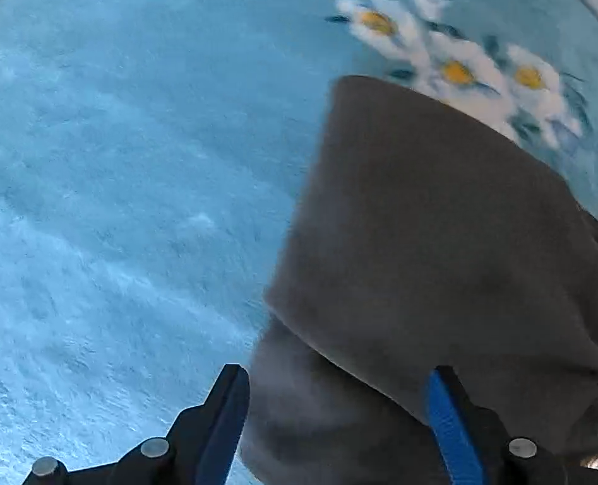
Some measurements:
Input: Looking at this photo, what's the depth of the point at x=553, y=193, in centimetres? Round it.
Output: 16
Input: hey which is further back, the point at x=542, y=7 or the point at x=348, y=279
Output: point at x=542, y=7
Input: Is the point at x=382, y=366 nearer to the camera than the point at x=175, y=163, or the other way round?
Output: point at x=382, y=366
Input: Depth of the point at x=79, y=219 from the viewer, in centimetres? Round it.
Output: 18
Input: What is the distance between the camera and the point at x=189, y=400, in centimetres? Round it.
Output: 19
